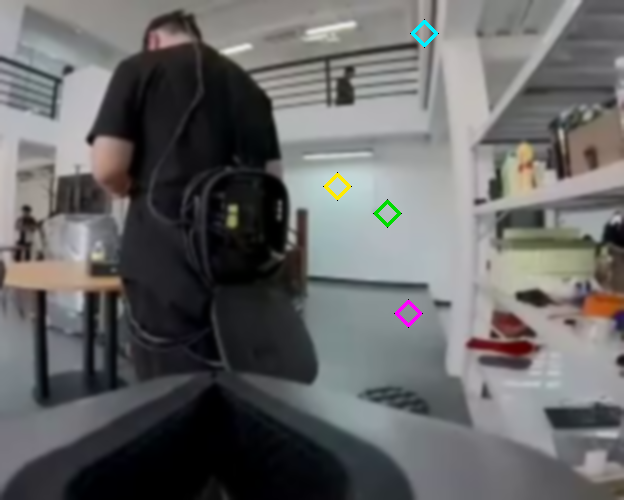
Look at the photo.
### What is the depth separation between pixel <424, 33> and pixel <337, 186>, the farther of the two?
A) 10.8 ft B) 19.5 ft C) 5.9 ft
A

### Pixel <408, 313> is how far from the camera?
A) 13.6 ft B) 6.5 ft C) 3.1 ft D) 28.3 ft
A

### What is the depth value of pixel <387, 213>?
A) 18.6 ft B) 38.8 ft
A

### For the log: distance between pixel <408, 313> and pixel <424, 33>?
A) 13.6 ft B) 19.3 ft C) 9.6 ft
C

